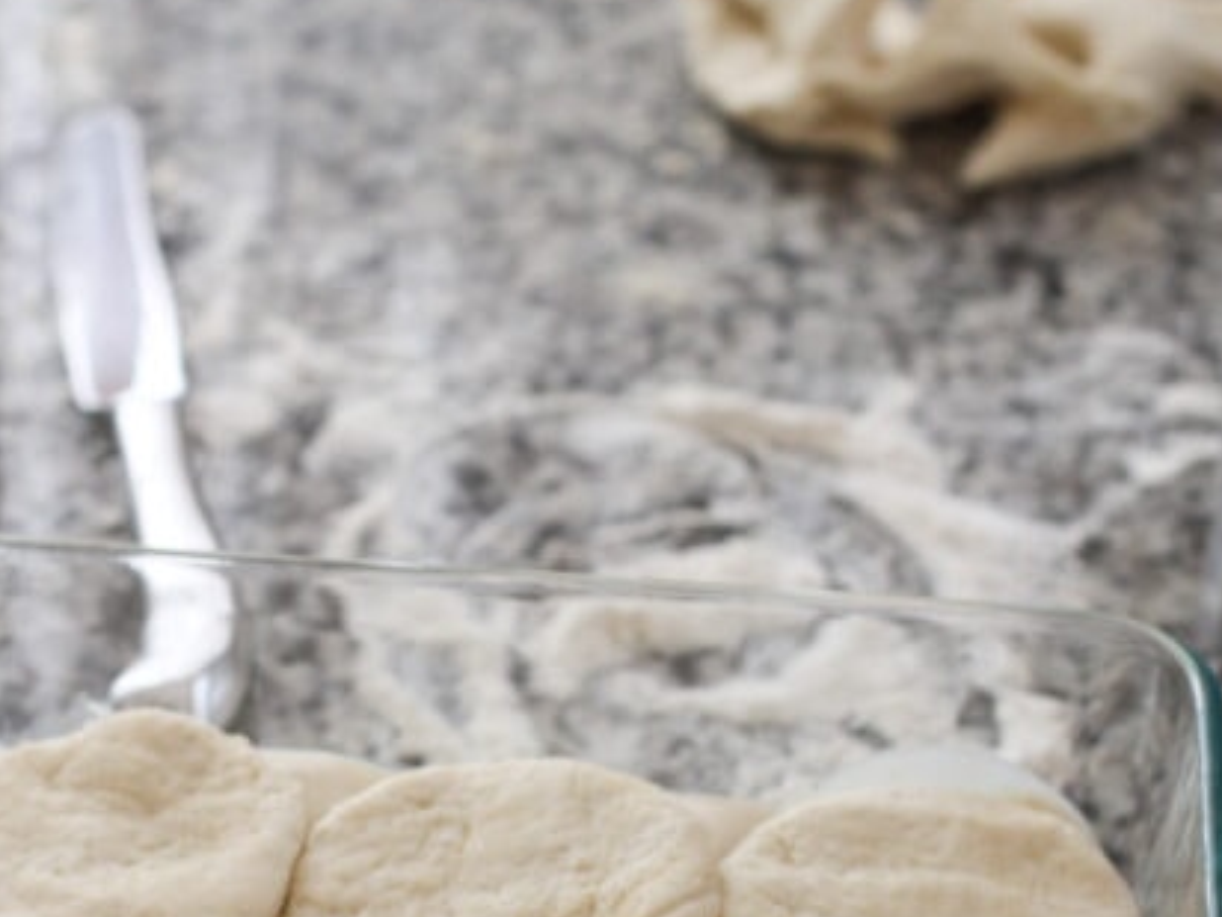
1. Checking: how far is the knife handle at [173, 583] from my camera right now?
Maybe 0.720 metres.
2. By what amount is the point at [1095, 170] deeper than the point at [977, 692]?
Roughly 0.228 metres.
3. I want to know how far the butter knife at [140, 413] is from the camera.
0.813 metres or so.
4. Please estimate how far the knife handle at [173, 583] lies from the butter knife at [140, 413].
About 0.102 metres, straight-line.
